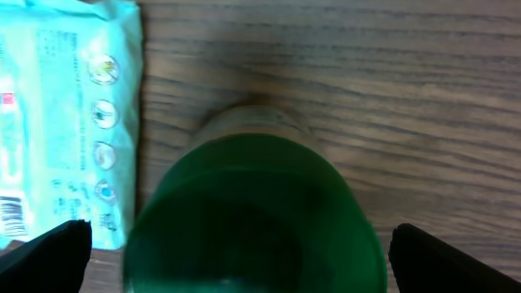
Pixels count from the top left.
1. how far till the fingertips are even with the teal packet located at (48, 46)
Approximately 54 millimetres.
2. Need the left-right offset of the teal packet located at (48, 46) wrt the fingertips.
78 millimetres left.
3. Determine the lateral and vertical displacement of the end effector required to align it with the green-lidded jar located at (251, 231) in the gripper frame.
2 millimetres right / 24 millimetres up.
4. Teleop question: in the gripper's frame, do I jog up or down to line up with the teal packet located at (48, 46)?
Up.
